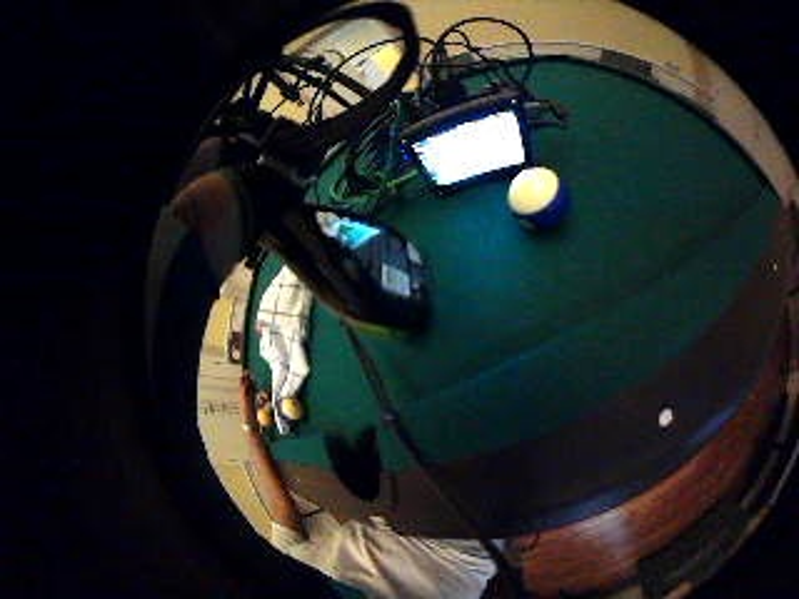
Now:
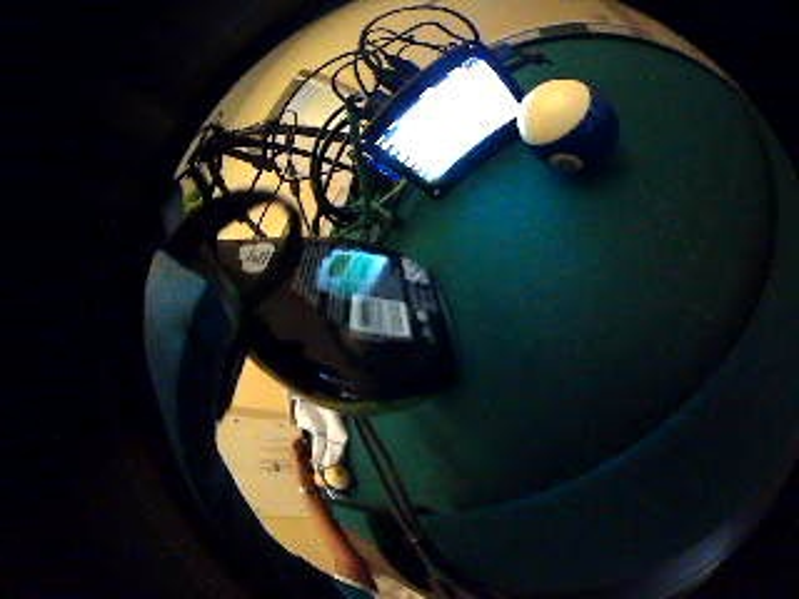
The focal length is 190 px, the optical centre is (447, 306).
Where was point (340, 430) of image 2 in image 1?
[303, 363]
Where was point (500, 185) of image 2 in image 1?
[486, 211]
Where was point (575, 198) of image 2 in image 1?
[526, 241]
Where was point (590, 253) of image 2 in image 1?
[519, 277]
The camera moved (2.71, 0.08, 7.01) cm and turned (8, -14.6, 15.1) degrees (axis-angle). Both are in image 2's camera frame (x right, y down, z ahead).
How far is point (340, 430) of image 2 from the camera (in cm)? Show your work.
Match in image 1: (303, 363)
Lens distortion: too large to triangulate
Depth ≈ 23.7 cm
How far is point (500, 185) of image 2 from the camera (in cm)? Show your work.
Match in image 1: (486, 211)
Lens distortion: too large to triangulate
Depth ≈ 13.2 cm
